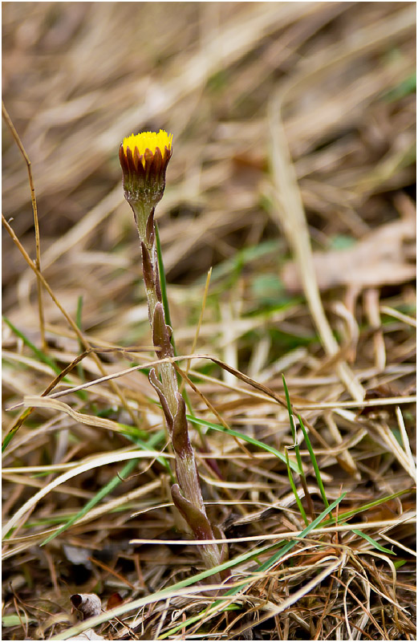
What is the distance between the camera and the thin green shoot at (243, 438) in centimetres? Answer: 20.3
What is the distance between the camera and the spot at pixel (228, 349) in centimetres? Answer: 28.7
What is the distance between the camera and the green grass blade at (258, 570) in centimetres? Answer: 18.9
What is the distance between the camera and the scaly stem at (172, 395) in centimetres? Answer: 18.5
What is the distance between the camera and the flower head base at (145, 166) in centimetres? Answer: 17.5
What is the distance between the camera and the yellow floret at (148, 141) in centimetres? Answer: 17.3
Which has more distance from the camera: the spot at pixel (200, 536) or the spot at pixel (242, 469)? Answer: spot at pixel (242, 469)
